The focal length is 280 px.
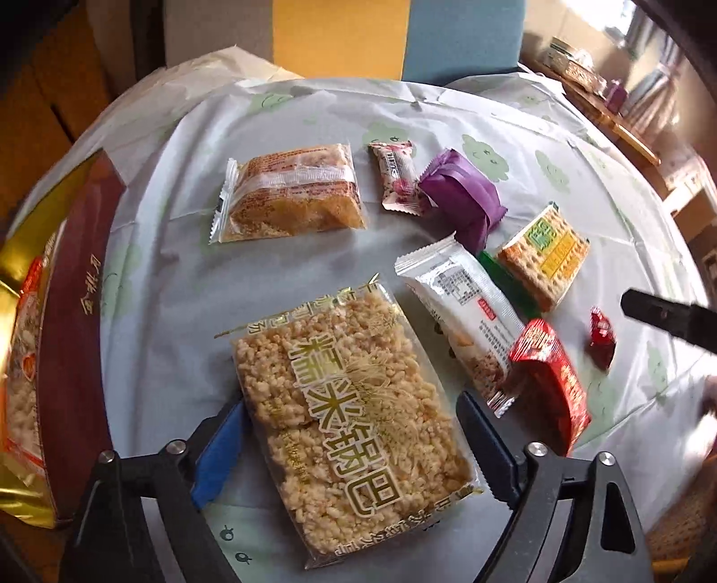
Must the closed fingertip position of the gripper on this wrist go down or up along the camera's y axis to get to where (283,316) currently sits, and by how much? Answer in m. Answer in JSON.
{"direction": "up", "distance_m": 0.033}

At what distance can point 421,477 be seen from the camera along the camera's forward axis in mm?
84

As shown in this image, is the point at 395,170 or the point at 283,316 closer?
the point at 283,316

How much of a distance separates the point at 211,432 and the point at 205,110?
0.28 m

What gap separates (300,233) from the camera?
14.8 centimetres

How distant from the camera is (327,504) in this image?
7.9 centimetres

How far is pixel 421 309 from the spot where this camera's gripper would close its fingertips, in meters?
0.05

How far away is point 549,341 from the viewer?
114 mm

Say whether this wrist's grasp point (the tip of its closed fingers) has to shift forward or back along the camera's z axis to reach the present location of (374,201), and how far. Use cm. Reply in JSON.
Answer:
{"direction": "forward", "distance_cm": 3.4}

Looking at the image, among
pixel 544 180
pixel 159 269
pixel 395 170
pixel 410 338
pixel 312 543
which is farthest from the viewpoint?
pixel 544 180

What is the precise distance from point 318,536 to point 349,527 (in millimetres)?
12

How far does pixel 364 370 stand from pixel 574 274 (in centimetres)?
15.5

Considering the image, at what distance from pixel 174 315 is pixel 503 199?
0.24 meters

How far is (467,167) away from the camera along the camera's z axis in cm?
14.9

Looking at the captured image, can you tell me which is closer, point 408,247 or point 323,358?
point 323,358

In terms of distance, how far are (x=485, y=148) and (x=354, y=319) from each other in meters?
0.23

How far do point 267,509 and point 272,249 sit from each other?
13.2 cm

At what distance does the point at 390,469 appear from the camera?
8.5 cm

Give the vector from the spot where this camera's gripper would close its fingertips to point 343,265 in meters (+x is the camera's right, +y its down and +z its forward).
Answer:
(-0.007, -0.060, 0.014)

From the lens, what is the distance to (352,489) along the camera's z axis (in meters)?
0.08

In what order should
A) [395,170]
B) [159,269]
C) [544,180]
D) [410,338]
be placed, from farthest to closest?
[544,180] > [395,170] > [159,269] > [410,338]

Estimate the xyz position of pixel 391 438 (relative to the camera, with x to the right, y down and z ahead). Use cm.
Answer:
(1.2, 4.4, 9.0)

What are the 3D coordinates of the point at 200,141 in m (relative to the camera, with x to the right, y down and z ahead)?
(-0.135, -0.148, 0.175)

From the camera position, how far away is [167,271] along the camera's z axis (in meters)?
0.14

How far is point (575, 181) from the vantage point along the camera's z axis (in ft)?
0.70

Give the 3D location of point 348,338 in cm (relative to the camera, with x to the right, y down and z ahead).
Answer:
(-0.3, 1.0, 10.7)
